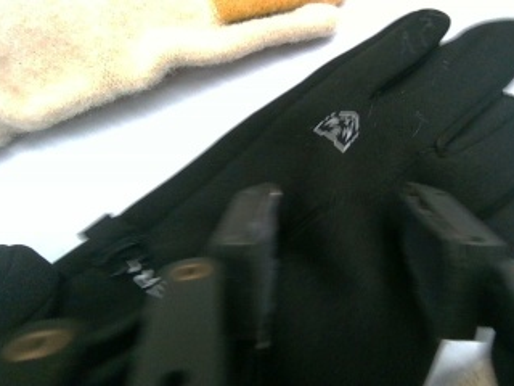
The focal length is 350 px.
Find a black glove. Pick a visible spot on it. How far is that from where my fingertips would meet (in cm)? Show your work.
Where the fingertips would meet: at (336, 219), depth ≈ 11.2 cm
Black glove: at (400, 116), depth ≈ 12.0 cm
Ahead = object depth - fingertip depth = 12.0 - 11.2 = 0.8 cm
Right of the fingertips ≈ 2.3 cm
Down from the fingertips ≈ -3.5 cm
Total distance = √(ahead² + right² + down²) = √(0.8² + 2.3² + (-3.5)²) = 4.3 cm
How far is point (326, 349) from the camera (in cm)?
8.7
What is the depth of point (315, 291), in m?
0.09
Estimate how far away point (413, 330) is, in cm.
9.0
